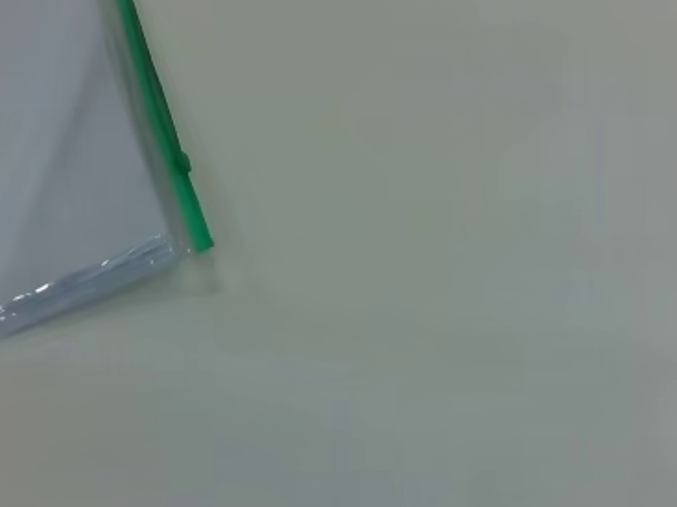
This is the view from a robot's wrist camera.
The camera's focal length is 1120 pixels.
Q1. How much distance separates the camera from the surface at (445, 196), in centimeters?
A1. about 59.4 cm

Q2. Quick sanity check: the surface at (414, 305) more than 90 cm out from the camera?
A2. nope

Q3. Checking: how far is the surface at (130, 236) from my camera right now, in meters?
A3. about 0.575 m

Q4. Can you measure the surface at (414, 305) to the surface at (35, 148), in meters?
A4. about 0.222 m

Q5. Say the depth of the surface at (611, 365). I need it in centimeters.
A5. about 53.7 cm

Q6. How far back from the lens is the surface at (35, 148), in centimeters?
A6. about 60.7 cm

